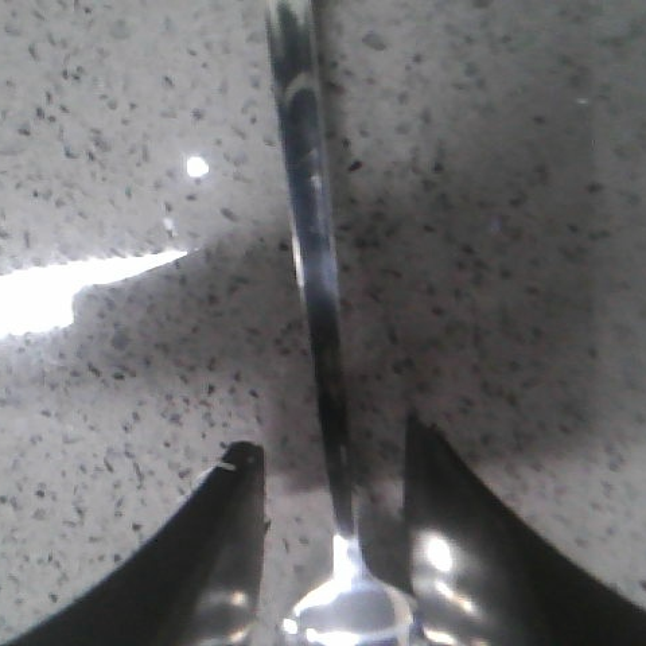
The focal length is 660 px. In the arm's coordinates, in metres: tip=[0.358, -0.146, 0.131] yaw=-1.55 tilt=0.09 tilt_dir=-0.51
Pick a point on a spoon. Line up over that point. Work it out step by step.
Spoon: at (351, 611)
Where the gripper would land: (336, 436)
Error right in the picture: about 0.001 m
Error up in the picture: about -0.038 m
Picture right, in the arm's axes = (cos(yaw), sin(yaw)) = (cos(-1.55), sin(-1.55)) = (0.021, -1.000)
Picture up, in the arm's axes = (-sin(yaw), cos(yaw)) = (1.000, 0.021)
Move = error right * picture right + error up * picture up = 0.001 * (0.021, -1.000) + (-0.038) * (1.000, 0.021) = (-0.038, -0.002) m
New position = tip + move = (0.358, -0.146) + (-0.038, -0.002) = (0.320, -0.148) m
Distance to move = sqrt((-0.038)^2 + (-0.002)^2) = 0.038 m
Lined up before the move (within 0.02 m)? 0.038 >= 0.02, so no
